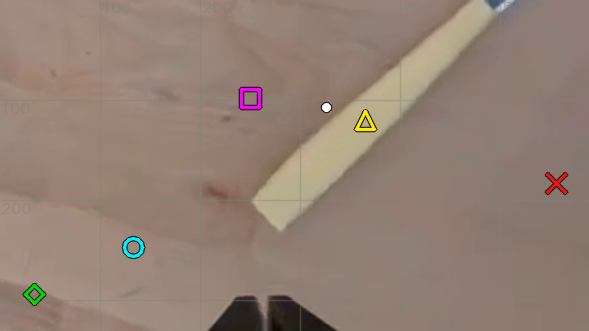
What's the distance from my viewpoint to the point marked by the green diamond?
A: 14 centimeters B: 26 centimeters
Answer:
B
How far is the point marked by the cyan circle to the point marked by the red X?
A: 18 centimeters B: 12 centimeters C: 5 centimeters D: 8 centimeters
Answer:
A
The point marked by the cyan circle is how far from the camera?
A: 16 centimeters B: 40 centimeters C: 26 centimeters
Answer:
C
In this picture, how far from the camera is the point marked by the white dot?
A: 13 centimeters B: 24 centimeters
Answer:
B
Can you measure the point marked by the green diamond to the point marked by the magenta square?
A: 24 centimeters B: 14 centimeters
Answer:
B
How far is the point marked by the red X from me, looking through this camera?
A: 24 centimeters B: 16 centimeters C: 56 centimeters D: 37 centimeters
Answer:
A
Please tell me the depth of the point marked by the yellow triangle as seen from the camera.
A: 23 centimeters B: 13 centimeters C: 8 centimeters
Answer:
A
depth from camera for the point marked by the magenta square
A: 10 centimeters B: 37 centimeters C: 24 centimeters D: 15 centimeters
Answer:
C
